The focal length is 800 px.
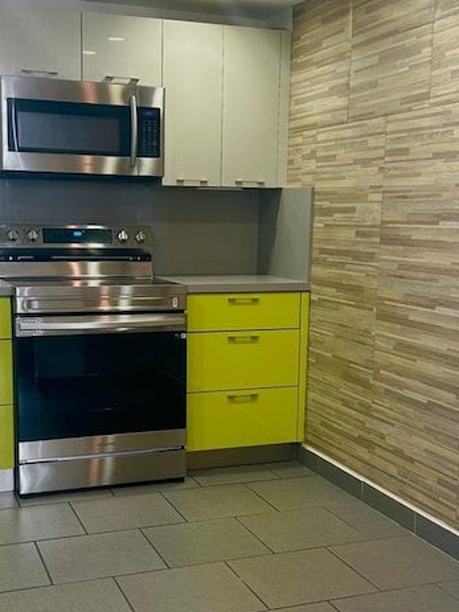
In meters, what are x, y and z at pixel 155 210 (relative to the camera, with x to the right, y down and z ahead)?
(-0.40, -0.51, 4.36)

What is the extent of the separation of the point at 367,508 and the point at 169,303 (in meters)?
1.28

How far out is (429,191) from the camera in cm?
312

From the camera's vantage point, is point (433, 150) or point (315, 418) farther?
point (315, 418)

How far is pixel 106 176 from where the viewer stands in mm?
3918

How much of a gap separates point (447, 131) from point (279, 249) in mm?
1504

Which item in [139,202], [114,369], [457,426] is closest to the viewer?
[457,426]

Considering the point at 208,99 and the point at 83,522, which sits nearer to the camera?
the point at 83,522

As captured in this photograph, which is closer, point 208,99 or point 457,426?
point 457,426

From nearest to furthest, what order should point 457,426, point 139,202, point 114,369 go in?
point 457,426
point 114,369
point 139,202

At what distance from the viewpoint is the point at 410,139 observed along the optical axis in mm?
3244

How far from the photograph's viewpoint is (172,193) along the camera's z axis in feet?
14.4

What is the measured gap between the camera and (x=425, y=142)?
3151mm

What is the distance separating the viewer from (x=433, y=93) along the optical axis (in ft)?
10.2

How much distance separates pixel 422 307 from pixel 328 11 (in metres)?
1.60

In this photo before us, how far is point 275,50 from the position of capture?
4.23 meters

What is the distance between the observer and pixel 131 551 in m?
2.98

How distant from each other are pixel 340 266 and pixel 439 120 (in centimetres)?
91

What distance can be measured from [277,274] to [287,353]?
0.54 metres

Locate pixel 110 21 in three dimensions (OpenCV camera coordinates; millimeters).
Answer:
(-572, -1360, 3906)

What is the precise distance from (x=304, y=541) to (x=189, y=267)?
1.86 meters

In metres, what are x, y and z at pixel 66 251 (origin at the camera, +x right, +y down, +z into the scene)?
(-0.82, -0.27, 4.06)

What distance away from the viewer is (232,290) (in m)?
3.91
